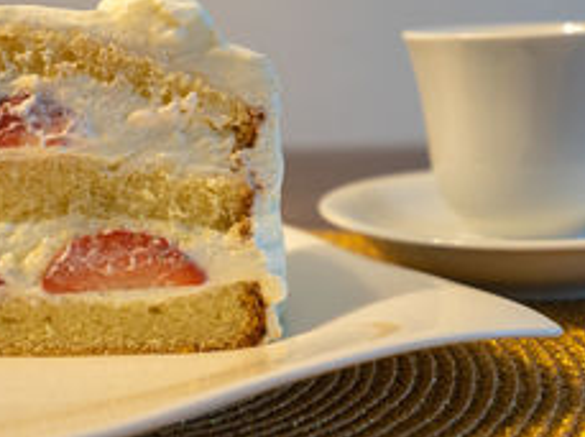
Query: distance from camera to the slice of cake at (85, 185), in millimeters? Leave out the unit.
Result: 393
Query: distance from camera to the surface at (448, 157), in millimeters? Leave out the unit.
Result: 474
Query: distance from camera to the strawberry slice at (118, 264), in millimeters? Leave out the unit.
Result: 394
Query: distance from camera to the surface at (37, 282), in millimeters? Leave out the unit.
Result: 392
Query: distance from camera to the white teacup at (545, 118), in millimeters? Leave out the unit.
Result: 451
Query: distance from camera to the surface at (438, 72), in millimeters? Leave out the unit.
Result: 466
